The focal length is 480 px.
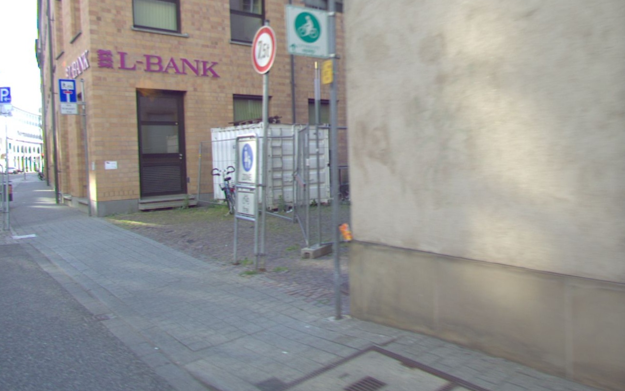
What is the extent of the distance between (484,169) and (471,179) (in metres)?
0.13

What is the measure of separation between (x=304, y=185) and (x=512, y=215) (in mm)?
5795

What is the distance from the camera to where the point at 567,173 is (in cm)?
279

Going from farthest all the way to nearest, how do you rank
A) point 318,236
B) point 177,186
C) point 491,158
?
point 177,186, point 318,236, point 491,158

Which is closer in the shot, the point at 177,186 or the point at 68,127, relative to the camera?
the point at 177,186

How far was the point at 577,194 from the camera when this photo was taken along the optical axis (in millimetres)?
2744

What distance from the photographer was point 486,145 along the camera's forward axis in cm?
321

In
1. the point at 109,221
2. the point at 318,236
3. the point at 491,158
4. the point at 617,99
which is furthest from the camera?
the point at 109,221

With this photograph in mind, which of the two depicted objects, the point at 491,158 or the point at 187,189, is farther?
the point at 187,189

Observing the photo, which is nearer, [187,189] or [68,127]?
[187,189]

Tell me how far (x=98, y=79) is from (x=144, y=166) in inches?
106

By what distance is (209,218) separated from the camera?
13.2 metres

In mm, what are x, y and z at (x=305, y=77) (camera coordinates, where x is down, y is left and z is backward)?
(-4250, 248, -17527)

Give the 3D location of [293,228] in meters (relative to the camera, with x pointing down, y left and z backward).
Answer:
(0.66, 0.37, -10.16)

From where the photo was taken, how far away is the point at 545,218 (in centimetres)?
292

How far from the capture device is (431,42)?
3.51 metres

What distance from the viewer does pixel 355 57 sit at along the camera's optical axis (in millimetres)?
4168

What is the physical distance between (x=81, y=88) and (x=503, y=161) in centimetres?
1435

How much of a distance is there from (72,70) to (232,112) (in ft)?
17.1

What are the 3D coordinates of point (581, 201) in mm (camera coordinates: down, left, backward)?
(39, -1618, -2738)

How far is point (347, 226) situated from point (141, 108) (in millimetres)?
7996

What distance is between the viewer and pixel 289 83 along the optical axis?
56.5 feet

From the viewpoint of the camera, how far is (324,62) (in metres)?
4.23
